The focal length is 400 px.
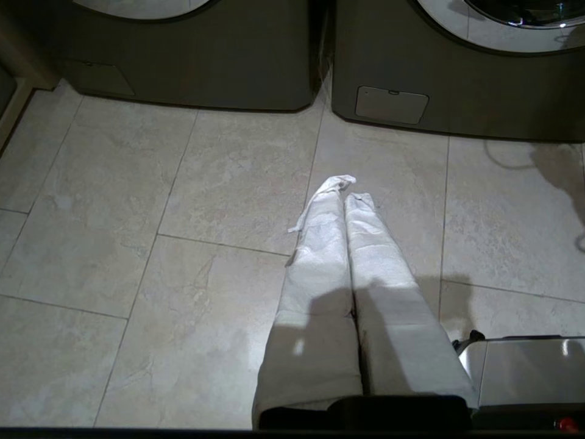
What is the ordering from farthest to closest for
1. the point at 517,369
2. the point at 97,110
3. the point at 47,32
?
the point at 97,110 → the point at 47,32 → the point at 517,369

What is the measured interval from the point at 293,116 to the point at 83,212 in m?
0.604

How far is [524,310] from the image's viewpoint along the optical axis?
845 mm

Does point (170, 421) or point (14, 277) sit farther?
point (14, 277)

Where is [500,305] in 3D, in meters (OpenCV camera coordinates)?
(0.461, 0.190, 0.853)

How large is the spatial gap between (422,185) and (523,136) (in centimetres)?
29.1

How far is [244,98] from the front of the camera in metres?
1.044

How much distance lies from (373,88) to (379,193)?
252 millimetres

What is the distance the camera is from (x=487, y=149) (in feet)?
3.300

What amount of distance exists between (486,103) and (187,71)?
0.710 meters

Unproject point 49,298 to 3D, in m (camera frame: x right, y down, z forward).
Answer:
(-0.577, 0.188, 0.944)

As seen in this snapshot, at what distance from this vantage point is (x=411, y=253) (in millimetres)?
913

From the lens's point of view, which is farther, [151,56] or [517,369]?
[151,56]

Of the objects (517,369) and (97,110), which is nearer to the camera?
(517,369)

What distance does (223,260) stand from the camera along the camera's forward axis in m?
0.945

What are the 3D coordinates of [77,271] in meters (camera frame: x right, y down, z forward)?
(-0.520, 0.125, 0.962)

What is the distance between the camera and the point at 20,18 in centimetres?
89.9

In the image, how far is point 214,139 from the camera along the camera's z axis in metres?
1.079

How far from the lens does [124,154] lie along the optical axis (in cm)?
108.0

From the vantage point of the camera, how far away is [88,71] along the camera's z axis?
103.4 cm

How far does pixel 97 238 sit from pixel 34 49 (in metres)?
0.526

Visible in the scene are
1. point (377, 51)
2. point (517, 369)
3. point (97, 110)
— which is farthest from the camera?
point (97, 110)

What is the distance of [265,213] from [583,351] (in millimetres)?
689
